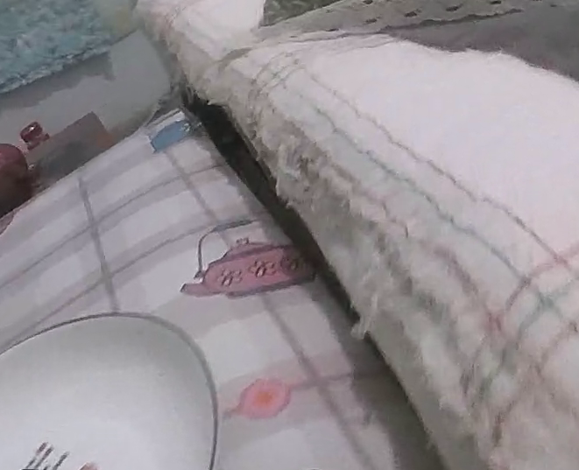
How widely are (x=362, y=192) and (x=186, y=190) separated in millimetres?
199

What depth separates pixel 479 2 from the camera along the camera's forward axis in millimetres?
366

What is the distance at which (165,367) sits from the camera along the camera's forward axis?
26.1 cm

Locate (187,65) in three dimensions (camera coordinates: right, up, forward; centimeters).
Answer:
(-7.7, 13.6, 50.3)

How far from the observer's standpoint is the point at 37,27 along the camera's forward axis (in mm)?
1891

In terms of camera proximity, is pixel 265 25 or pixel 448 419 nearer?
pixel 448 419

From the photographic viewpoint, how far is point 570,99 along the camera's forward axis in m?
0.26

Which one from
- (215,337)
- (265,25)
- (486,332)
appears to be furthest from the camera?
(265,25)

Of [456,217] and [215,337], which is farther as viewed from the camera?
[215,337]

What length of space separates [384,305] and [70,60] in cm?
196.1

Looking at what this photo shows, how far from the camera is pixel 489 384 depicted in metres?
0.17

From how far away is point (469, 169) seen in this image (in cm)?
23.1

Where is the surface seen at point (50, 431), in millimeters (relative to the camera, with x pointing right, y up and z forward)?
(-109, -90, 276)

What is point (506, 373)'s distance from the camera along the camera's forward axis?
0.16 meters

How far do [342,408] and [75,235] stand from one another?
0.878 ft

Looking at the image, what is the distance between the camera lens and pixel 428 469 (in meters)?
0.22

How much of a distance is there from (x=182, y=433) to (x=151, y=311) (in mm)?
98

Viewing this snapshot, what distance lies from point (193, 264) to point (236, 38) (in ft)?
0.57

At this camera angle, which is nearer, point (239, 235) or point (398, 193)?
point (398, 193)

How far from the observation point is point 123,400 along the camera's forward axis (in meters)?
0.28

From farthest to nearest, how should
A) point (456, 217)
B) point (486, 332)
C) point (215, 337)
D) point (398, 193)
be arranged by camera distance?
point (215, 337), point (398, 193), point (456, 217), point (486, 332)

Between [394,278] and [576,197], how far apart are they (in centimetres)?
7.1

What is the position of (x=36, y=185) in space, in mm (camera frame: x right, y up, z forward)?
(-277, 60, 687)
